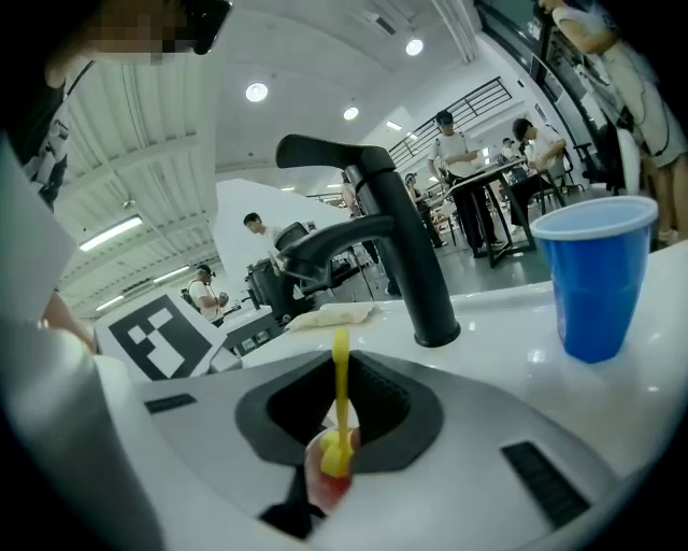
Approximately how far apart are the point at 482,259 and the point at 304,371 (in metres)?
1.957

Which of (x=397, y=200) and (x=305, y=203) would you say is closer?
(x=397, y=200)

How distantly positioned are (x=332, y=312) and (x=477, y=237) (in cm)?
193.7

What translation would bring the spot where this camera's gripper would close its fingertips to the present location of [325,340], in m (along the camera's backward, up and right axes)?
(-0.134, -0.058, -0.024)

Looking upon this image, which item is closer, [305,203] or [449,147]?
[449,147]

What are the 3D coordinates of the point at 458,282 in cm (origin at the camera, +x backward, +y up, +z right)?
(-125.3, -11.1, 99.8)

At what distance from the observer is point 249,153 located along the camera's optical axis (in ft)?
15.312

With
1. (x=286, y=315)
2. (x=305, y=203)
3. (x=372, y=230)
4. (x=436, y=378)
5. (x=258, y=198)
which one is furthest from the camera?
(x=305, y=203)

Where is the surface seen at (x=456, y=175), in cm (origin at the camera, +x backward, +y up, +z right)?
(-145.2, 105.4, 124.7)

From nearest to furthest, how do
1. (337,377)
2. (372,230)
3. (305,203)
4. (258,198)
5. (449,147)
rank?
(337,377) < (372,230) < (449,147) < (258,198) < (305,203)

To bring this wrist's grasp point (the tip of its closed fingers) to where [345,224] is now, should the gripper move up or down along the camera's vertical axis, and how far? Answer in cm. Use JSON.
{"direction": "up", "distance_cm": 8.4}

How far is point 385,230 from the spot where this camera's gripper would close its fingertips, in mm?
92

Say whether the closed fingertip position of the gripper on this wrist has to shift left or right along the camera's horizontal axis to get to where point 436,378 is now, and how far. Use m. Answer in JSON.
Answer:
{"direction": "right", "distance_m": 0.050}

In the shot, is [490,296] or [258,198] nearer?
[490,296]

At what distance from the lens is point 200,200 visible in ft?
7.348

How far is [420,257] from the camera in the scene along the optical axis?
0.390 ft

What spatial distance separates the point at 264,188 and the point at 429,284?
15.633 feet

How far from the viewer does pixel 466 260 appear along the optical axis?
5.261 feet

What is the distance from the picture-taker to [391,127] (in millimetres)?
4844

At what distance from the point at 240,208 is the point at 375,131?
5.820 meters

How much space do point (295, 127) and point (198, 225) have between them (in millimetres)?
4485

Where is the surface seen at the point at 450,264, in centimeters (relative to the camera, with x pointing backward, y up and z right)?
(-176.0, 7.0, 128.5)

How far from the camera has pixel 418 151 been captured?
15.261ft

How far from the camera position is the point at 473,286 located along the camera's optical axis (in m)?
1.053

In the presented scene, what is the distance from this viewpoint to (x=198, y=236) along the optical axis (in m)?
3.258

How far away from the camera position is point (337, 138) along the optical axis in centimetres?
536.8

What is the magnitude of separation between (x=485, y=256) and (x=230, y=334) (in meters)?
2.312
